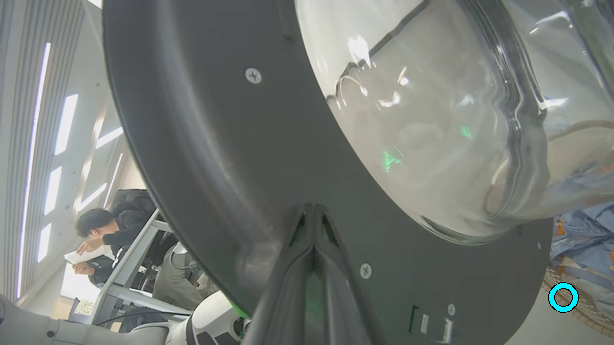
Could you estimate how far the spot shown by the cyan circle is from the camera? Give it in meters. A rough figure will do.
Depth: 0.36 m.
